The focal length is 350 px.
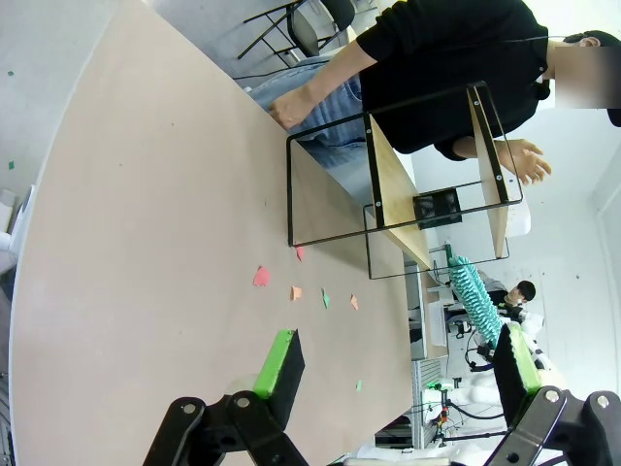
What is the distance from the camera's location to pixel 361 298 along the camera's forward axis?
820mm

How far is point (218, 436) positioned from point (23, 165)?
26.9 centimetres

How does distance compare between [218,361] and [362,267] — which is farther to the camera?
[362,267]

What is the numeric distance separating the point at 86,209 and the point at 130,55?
19.1cm

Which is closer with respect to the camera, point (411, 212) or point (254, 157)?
point (254, 157)

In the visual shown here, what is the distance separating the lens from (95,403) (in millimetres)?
234

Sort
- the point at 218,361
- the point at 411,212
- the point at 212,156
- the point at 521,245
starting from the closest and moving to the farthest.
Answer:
the point at 218,361 → the point at 212,156 → the point at 411,212 → the point at 521,245

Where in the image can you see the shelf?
[392, 188]

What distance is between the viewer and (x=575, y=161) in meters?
2.36

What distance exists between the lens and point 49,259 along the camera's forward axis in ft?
0.75

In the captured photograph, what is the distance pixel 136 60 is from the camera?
0.33 m

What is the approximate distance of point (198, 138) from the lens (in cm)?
41.6

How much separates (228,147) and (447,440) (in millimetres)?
2489

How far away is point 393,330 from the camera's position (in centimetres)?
101.3

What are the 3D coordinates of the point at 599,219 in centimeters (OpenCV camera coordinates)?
(288.1, -18.3, 265.2)

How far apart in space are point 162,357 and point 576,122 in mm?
2909

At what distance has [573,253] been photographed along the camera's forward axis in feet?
9.09

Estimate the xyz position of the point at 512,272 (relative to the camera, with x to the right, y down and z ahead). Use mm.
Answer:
(2027, 341, 3109)
